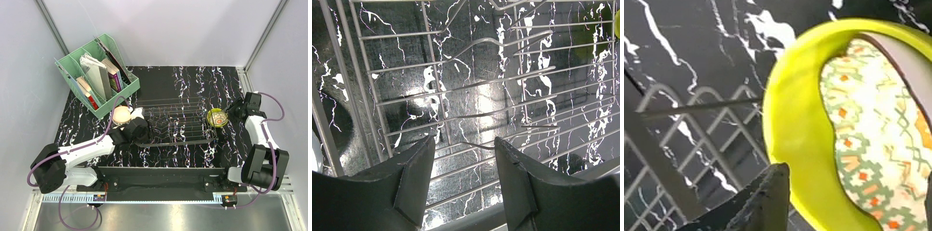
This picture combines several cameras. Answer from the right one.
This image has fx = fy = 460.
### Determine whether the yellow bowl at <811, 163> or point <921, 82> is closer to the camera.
point <921, 82>

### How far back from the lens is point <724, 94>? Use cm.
32.9

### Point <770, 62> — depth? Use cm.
29.2

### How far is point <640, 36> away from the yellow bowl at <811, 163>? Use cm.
19.9

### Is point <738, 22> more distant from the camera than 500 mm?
no

